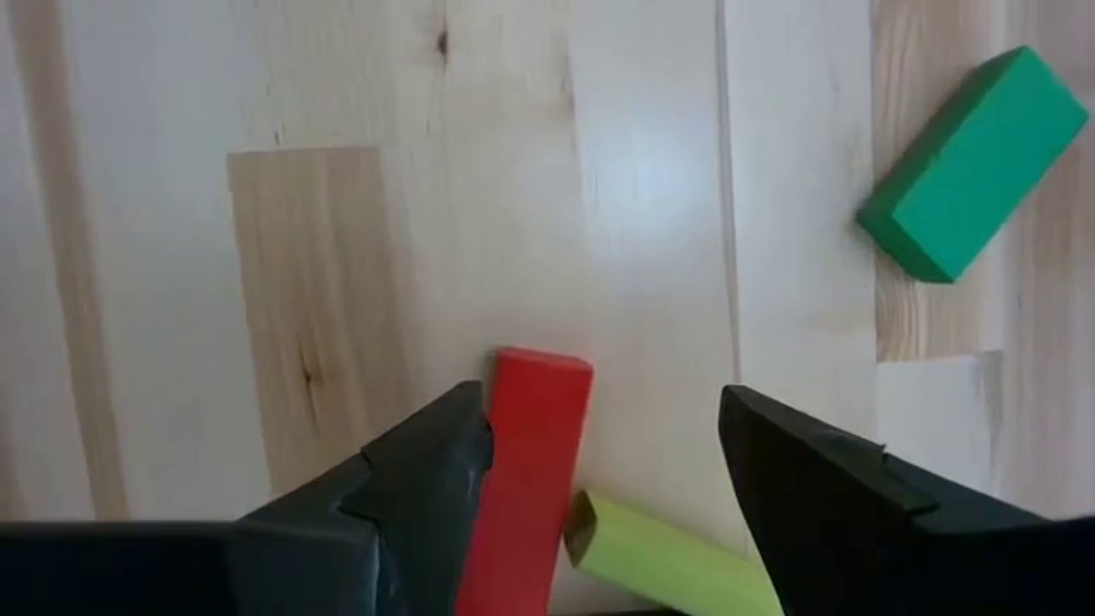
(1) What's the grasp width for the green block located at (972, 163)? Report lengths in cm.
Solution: 3.3cm
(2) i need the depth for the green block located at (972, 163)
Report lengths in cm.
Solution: 14.9cm
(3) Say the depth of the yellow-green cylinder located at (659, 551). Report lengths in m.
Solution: 0.138m
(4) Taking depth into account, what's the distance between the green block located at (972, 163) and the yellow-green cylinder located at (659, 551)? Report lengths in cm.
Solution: 13.3cm
